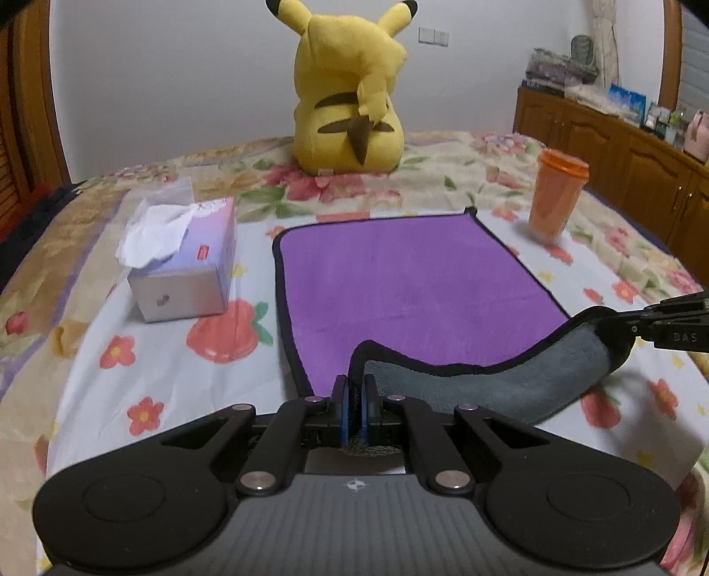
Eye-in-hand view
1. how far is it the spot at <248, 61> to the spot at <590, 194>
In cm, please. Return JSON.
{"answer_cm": 147.4}
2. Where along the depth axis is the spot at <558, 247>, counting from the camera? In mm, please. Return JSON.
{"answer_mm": 436}
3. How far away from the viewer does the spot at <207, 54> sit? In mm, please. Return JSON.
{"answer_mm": 1055}
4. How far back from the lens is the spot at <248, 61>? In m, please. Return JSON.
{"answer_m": 1.142}
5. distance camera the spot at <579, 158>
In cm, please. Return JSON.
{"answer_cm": 124.0}
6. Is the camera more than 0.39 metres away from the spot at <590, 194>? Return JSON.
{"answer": true}
